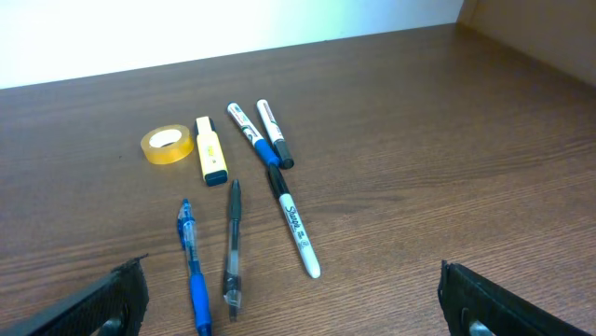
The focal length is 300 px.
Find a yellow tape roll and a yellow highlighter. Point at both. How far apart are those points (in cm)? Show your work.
Yellow tape roll: pixel (166, 144), depth ~ 36.1 cm
Yellow highlighter: pixel (214, 168), depth ~ 32.2 cm
Difference in the image plane ~ 7.5 cm
Depth difference = 36.1 - 32.2 = 3.9 cm
Straight-line distance = sqrt(difference in the image plane**2 + depth difference**2) = sqrt(7.5**2 + 3.9**2) = 8.5 cm
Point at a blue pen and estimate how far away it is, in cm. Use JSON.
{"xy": [187, 225], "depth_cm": 27.5}
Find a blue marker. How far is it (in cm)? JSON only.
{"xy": [265, 153], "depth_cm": 33.9}
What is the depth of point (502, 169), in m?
0.324
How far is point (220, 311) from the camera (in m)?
0.226
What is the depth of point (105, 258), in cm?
26.4
